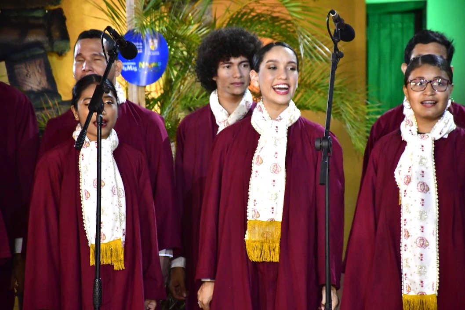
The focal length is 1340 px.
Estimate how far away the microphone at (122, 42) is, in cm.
682.0
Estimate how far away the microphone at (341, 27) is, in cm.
598.4
